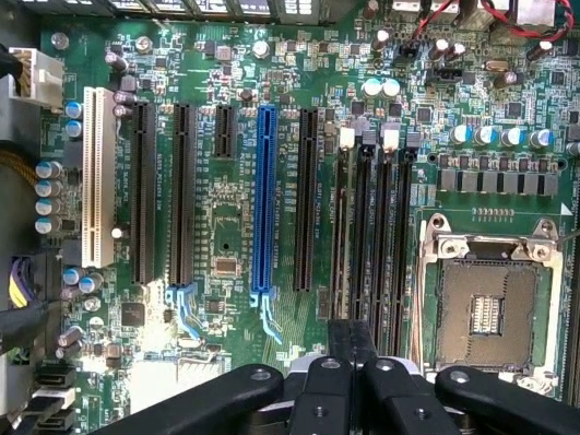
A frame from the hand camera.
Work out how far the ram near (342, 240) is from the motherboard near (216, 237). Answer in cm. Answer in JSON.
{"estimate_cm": 6.3}
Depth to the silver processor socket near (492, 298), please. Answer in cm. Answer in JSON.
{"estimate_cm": 21.5}
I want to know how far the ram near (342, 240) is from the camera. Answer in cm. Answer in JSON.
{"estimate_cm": 21.6}
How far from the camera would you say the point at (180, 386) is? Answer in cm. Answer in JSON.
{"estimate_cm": 22.4}
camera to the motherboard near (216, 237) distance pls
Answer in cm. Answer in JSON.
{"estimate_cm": 22.0}
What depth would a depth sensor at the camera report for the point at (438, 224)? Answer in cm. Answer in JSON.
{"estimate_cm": 21.5}
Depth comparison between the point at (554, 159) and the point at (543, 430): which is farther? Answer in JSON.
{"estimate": "point at (554, 159)"}
